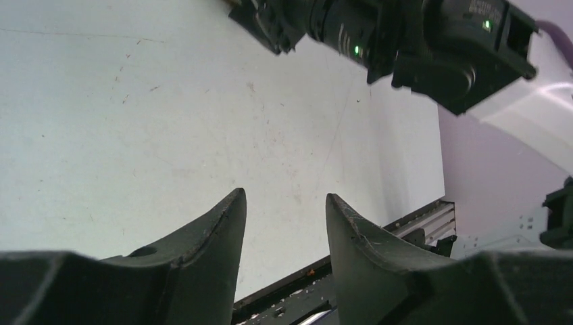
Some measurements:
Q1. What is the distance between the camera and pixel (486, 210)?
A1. 767 millimetres

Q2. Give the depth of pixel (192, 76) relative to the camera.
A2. 330 millimetres

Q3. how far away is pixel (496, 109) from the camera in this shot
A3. 218 millimetres

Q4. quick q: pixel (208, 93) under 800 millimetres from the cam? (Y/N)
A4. Y

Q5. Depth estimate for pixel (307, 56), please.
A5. 456 millimetres

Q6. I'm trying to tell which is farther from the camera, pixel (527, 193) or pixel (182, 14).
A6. pixel (527, 193)

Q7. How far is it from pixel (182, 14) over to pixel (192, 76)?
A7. 70 millimetres

